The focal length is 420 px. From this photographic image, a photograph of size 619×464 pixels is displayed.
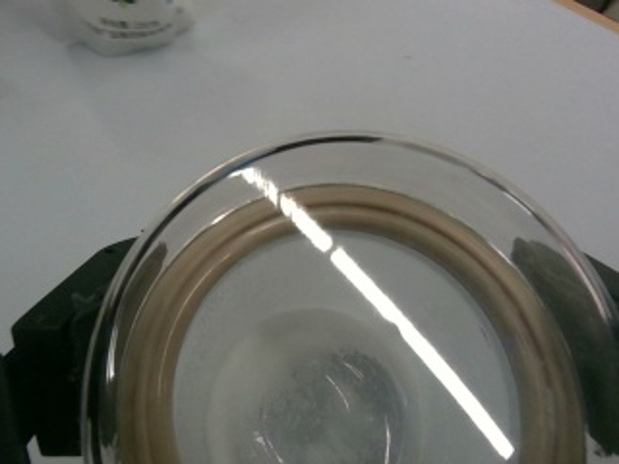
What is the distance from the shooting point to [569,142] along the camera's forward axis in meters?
0.247

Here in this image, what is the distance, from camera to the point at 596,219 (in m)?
0.221

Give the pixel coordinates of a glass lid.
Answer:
[362,312]

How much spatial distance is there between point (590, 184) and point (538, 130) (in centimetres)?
4.3

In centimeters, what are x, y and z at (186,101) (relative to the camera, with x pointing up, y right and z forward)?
(8.1, -7.6, 25.7)

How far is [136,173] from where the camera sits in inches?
9.02

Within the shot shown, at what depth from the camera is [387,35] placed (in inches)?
11.51

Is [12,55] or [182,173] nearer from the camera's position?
[182,173]

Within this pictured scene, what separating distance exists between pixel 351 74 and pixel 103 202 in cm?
17.0

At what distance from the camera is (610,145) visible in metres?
0.246

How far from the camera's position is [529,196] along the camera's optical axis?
0.736 feet

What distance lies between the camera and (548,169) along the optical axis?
0.777 ft

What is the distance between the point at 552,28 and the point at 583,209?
15.7cm

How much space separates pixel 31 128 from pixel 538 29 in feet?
1.121

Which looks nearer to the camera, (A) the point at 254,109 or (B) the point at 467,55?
(A) the point at 254,109

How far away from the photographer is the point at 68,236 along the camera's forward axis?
0.209 meters

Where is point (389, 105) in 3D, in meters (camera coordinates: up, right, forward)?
(0.078, 0.049, 0.259)
